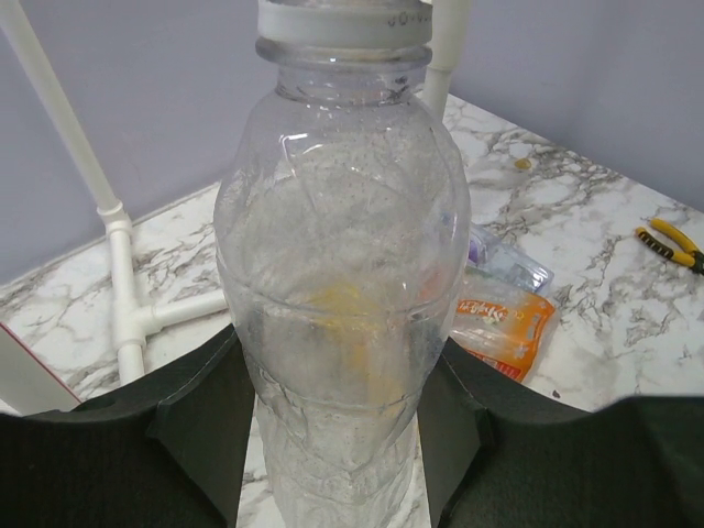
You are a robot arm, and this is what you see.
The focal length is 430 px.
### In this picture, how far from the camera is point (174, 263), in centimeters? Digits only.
58.7

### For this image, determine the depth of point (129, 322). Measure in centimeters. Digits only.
48.4

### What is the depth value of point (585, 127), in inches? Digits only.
31.1

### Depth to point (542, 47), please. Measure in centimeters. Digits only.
77.1

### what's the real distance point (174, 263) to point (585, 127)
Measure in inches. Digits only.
29.4

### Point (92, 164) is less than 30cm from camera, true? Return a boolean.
false

